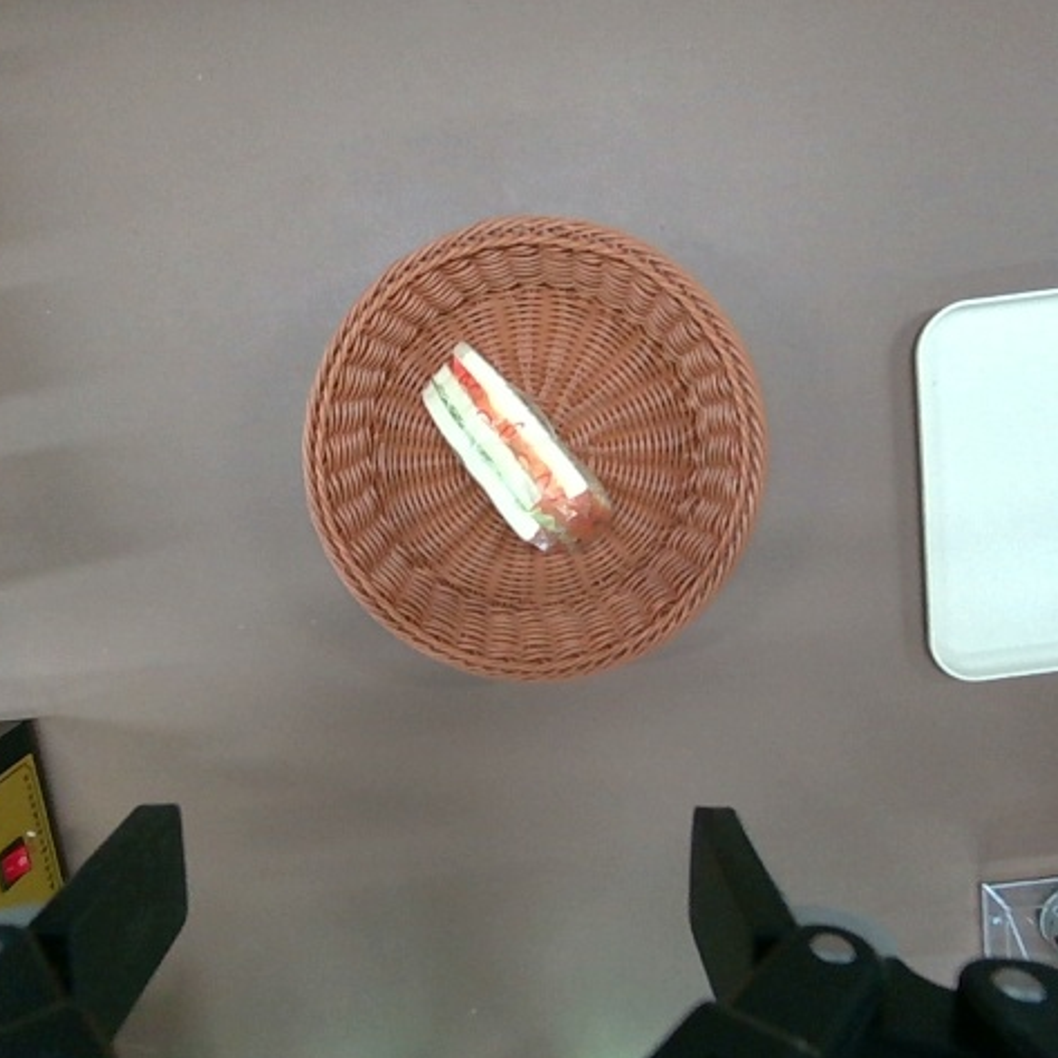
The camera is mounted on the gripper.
**For a close-range photo scan at the same distance, which of the wedge or the weave would take more shots to cover completely?**
the weave

**When grasped by the same hand, would the weave stick out further from the fingers than the wedge?**
yes

